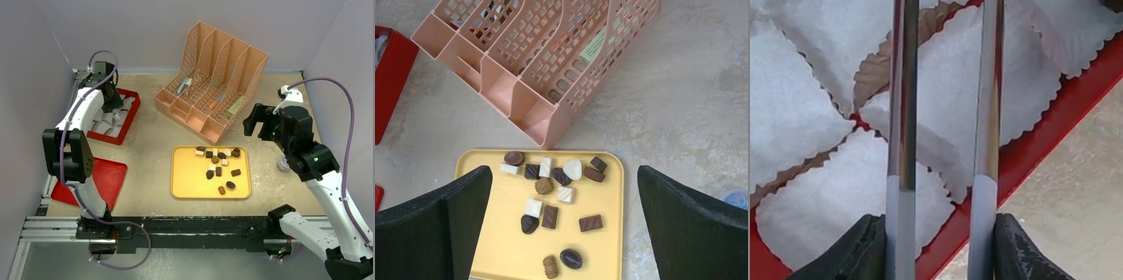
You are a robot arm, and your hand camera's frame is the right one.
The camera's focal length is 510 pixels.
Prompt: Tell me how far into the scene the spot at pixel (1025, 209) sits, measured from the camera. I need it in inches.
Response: Approx. 11.0 inches.

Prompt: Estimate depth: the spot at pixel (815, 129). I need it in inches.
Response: Approx. 9.8 inches.

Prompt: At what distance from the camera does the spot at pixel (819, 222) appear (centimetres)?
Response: Approx. 27.1 centimetres.

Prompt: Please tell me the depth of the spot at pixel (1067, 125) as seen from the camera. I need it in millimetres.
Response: Approx. 203 millimetres.

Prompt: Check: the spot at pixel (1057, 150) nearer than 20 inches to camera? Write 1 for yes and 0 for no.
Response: 1

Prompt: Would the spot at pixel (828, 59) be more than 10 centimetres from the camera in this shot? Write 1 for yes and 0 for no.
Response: 1

